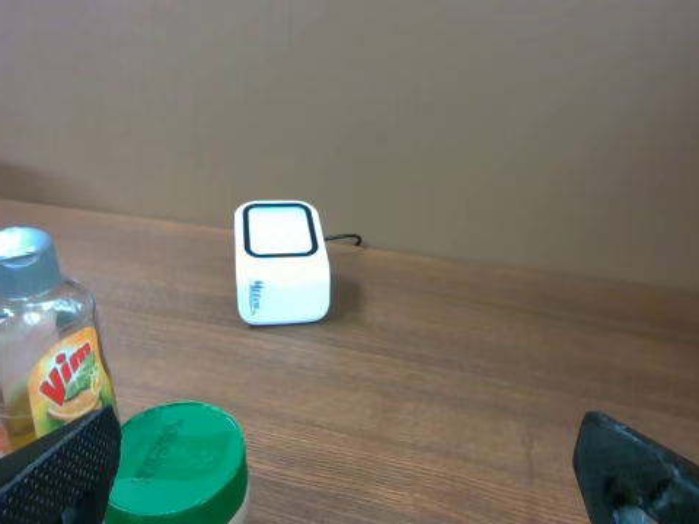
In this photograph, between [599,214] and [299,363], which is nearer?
[299,363]

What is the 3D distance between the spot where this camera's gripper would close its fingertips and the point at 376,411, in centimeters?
28.1

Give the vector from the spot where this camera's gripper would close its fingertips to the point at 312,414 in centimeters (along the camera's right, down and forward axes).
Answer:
(-2.8, 8.1, 26.3)

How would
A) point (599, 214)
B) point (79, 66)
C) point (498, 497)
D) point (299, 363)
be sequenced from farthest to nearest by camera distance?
1. point (79, 66)
2. point (599, 214)
3. point (299, 363)
4. point (498, 497)

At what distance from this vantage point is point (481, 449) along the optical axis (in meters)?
0.337

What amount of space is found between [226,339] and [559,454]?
0.290 m

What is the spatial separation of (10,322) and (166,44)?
47.3 cm

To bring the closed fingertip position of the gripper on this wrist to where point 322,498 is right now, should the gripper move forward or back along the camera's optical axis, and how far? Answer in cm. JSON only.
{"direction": "forward", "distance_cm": 19.8}

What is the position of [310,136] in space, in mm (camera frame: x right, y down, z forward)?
(-49, -160, 599)

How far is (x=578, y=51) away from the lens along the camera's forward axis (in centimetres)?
50.4

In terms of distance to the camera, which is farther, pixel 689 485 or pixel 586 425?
pixel 586 425

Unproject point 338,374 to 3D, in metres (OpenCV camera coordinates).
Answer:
(-0.009, 0.095, 0.400)

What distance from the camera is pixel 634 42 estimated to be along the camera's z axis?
490mm

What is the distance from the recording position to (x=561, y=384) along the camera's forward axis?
40.7cm

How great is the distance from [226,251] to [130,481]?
0.424m

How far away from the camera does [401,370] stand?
41.2 centimetres

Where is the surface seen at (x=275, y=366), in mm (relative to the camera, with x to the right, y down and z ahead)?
(-63, 89, 405)

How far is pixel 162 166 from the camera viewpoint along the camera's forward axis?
659mm

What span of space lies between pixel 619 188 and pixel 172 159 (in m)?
0.574

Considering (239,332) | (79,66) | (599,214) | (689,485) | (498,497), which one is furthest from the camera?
(79,66)

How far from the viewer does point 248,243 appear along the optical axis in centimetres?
46.4

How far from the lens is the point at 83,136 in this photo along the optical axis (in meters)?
0.662

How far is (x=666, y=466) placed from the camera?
7.0 cm

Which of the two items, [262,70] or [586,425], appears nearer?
[586,425]

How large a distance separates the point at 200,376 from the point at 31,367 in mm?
165

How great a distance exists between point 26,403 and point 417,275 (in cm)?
42.5

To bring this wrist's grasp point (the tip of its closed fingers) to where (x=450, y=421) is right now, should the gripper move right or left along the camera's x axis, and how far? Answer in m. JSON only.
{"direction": "right", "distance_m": 0.077}
